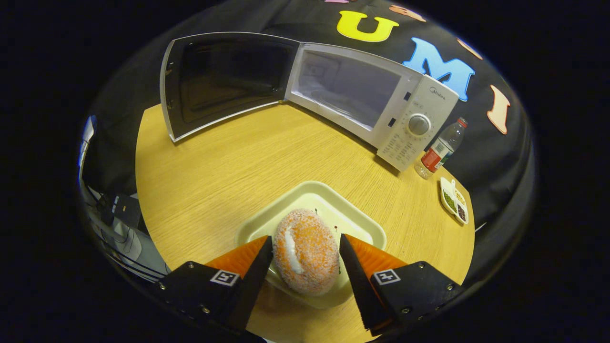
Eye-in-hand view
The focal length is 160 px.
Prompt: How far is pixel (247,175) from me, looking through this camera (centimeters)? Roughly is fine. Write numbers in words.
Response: Twenty centimetres

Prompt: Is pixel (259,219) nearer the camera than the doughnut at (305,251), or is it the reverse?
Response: The doughnut at (305,251)

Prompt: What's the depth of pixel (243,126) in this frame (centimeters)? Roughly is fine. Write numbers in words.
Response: Twenty-seven centimetres

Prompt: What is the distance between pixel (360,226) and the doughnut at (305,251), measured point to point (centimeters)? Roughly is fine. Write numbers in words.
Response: Eleven centimetres

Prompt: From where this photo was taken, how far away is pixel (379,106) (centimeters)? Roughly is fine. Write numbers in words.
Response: Twenty-seven centimetres

